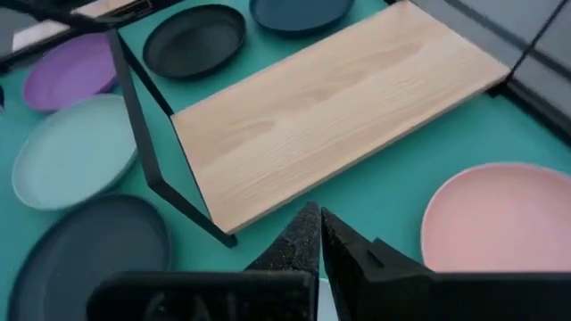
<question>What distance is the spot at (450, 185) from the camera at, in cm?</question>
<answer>The spot at (450, 185) appears at a camera distance of 32.4 centimetres.</answer>
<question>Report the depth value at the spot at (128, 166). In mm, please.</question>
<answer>The camera sees the spot at (128, 166) at a depth of 401 millimetres.</answer>
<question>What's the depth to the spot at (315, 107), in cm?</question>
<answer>The z-distance from the camera to the spot at (315, 107) is 37.7 centimetres.</answer>
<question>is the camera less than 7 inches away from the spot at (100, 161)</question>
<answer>no</answer>
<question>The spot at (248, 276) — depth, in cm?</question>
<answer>Measured from the camera, the spot at (248, 276) is 3.5 centimetres away.</answer>
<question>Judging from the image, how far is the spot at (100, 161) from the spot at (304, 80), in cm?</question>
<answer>As the crow flies, the spot at (100, 161) to the spot at (304, 80) is 32.6 centimetres.</answer>
